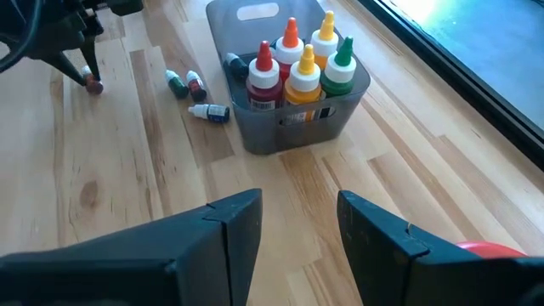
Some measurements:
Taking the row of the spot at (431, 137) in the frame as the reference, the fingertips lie below it.
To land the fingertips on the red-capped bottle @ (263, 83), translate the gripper 0.022 metres to the left, 0.029 metres up and 0.146 metres forward.
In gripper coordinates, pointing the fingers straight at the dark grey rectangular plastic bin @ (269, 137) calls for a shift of 0.019 metres to the left and 0.027 metres down.
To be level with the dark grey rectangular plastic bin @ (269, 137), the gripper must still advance 0.171 metres.
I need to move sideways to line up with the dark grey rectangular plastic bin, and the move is 0.019 metres to the left.
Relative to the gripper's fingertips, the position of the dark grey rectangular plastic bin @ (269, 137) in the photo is higher.
